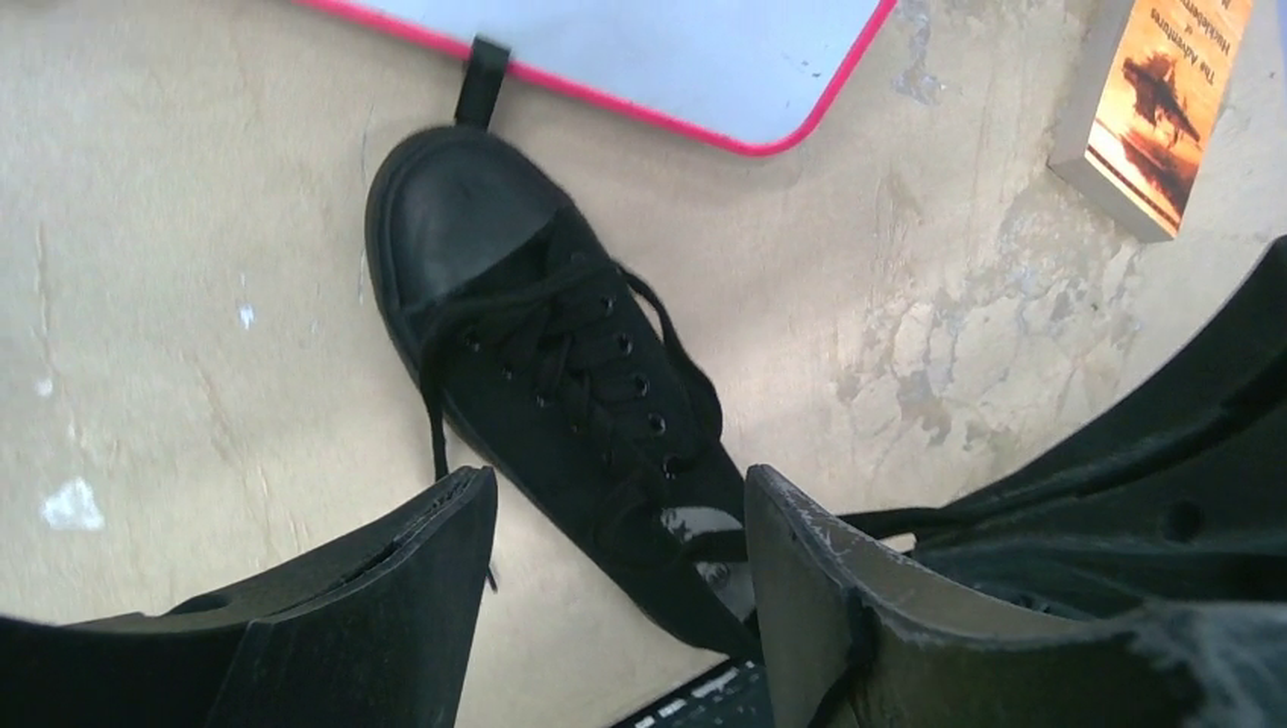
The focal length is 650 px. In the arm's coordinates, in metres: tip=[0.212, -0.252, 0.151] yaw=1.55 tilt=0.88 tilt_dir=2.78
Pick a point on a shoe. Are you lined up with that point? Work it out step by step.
Shoe: at (569, 393)
Where the gripper would land if lowered vertically: (525, 432)
Gap right in the image ≈ 0.013 m
Gap up in the image ≈ 0.015 m
Image right, in the arm's axes = (cos(yaw), sin(yaw)) = (cos(1.55), sin(1.55)) = (0.021, 1.000)
Image up, in the arm's axes = (-sin(yaw), cos(yaw)) = (-1.000, 0.021)
Move = gap right * image right + gap up * image up = 0.013 * (0.021, 1.000) + 0.015 * (-1.000, 0.021) = (-0.015, 0.013) m
New position = tip + move = (0.212, -0.252) + (-0.015, 0.013) = (0.197, -0.239) m
Distance to move = sqrt((-0.015)^2 + 0.013^2) = 0.01985 m
Lined up (within 0.02 m)? 0.01985 < 0.02, so yes
